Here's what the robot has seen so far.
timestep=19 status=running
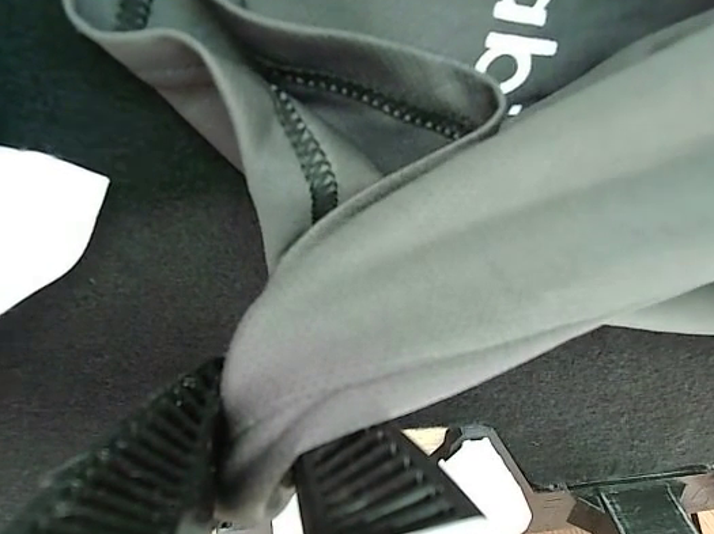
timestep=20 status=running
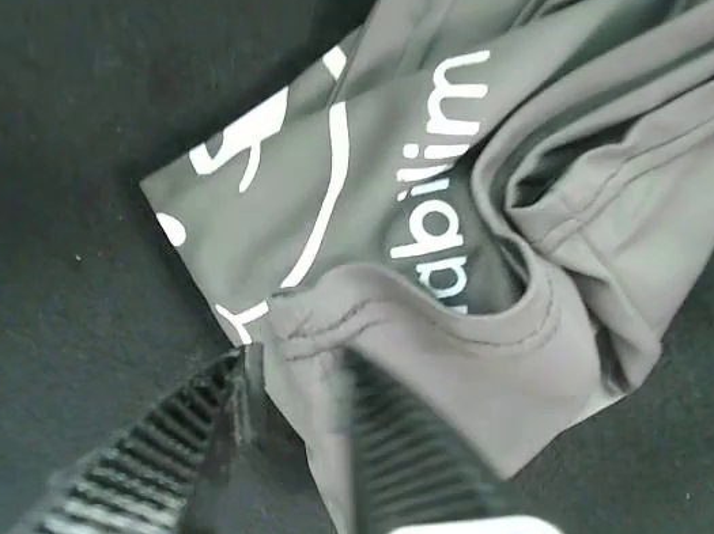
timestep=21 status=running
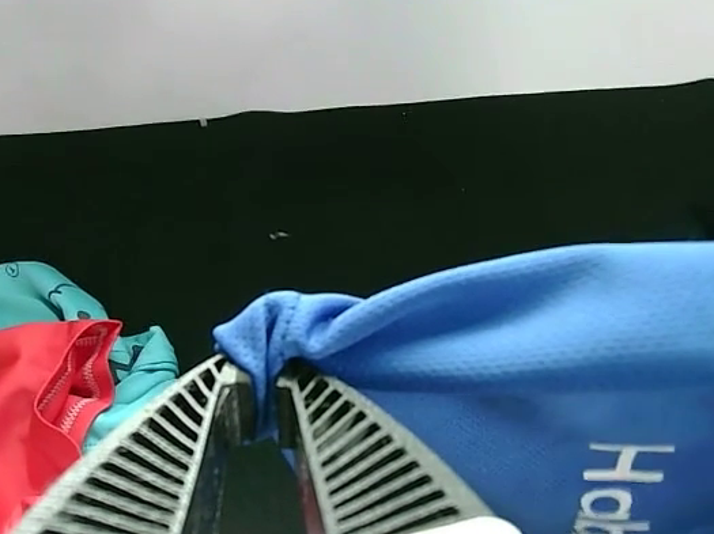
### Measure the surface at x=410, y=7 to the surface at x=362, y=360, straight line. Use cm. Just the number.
55.0

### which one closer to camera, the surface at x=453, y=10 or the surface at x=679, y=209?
surface at x=679, y=209

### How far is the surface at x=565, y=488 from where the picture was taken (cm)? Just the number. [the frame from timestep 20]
22.9

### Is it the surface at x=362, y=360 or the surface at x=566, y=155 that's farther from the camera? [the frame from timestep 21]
surface at x=566, y=155

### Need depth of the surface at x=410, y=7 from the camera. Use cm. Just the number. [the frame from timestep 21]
60.7

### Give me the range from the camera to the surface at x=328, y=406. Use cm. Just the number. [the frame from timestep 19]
10.7

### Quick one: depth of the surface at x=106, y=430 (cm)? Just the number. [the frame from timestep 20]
23.2

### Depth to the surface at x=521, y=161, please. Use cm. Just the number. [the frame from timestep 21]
61.2

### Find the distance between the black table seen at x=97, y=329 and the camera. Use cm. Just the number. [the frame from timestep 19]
18.6

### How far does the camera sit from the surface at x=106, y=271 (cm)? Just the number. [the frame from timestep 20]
22.1

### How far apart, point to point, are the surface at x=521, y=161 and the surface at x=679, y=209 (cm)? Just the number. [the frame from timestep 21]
14.8

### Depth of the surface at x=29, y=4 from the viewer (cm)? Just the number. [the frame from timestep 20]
20.6

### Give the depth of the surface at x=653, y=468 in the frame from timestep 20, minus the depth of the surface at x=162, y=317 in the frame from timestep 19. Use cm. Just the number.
3.9

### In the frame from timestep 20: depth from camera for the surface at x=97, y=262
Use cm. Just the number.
22.1

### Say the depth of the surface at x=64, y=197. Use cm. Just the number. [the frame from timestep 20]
21.7

